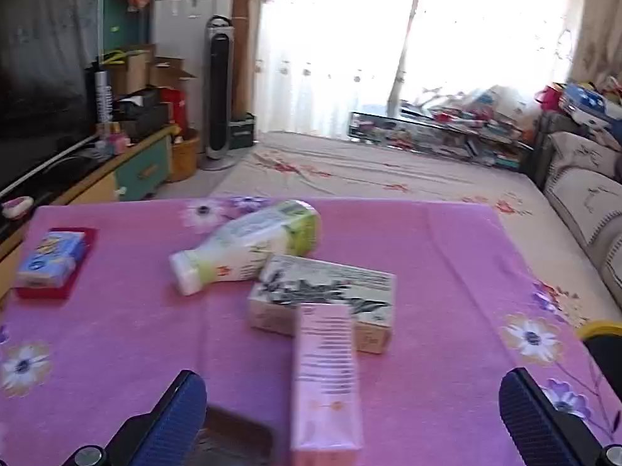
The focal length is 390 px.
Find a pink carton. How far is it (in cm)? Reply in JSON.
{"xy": [325, 381], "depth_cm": 23.4}
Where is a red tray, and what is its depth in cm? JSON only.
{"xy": [55, 293], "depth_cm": 30.5}
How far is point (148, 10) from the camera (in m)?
1.732
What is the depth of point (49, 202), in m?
1.083
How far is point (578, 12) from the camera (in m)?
1.988
